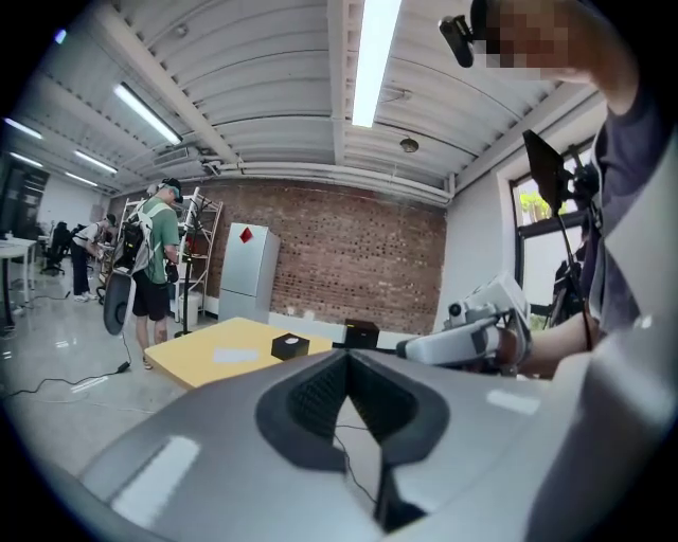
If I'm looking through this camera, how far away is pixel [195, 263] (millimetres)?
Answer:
2290 millimetres
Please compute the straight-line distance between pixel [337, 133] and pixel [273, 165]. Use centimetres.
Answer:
106.8 centimetres
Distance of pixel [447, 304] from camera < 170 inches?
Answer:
Yep
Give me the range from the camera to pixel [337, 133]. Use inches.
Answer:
60.6 inches
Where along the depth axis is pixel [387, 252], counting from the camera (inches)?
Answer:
95.1 inches
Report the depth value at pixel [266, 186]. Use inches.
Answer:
95.1 inches
